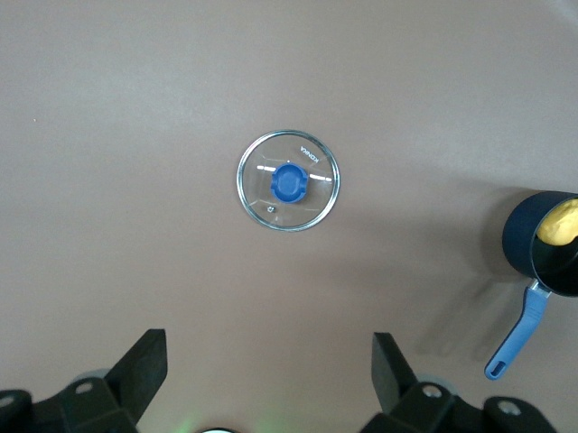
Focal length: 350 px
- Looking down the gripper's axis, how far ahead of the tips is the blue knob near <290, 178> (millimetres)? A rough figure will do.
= 383
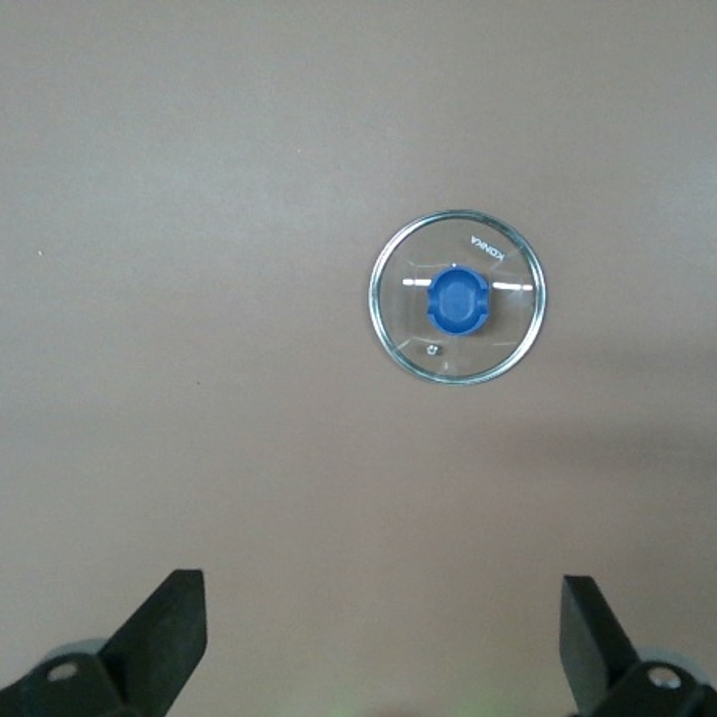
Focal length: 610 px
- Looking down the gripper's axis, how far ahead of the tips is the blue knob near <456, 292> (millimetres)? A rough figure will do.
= 391
